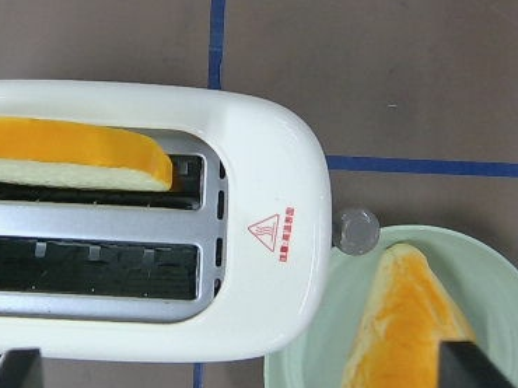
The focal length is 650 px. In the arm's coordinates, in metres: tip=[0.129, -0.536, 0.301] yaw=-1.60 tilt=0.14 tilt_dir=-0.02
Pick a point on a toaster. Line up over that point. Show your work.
Toaster: at (205, 269)
Going straight down, the gripper lands at: (215, 256)
Error right in the image: about -0.005 m
Error up in the image: about -0.006 m
Image right, in the arm's axes = (cos(yaw), sin(yaw)) = (cos(-1.60), sin(-1.60)) = (-0.029, -1.000)
Image up, in the arm's axes = (-sin(yaw), cos(yaw)) = (1.000, -0.029)
Move = error right * image right + error up * image up = -0.005 * (-0.029, -1.000) + (-0.006) * (1.000, -0.029) = (-0.006, 0.005) m
Target = tip + move = (0.129, -0.536) + (-0.006, 0.005) = (0.123, -0.531) m
Length of the move = sqrt((-0.006)^2 + 0.005^2) = 0.008 m
Lined up before the move (within 0.02 m)? 0.008 < 0.02, so yes
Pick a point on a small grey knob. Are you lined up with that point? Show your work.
Small grey knob: at (357, 229)
Going straight down, the gripper lands at: (215, 256)
Error right in the image: about 0.072 m
Error up in the image: about 0.008 m
Image right, in the arm's axes = (cos(yaw), sin(yaw)) = (cos(-1.60), sin(-1.60)) = (-0.029, -1.000)
Image up, in the arm's axes = (-sin(yaw), cos(yaw)) = (1.000, -0.029)
Move = error right * image right + error up * image up = 0.072 * (-0.029, -1.000) + 0.008 * (1.000, -0.029) = (0.006, -0.072) m
Target = tip + move = (0.129, -0.536) + (0.006, -0.072) = (0.135, -0.608) m
Length of the move = sqrt(0.006^2 + (-0.072)^2) = 0.072 m
Lined up (within 0.02 m)? 0.072 >= 0.02, so no
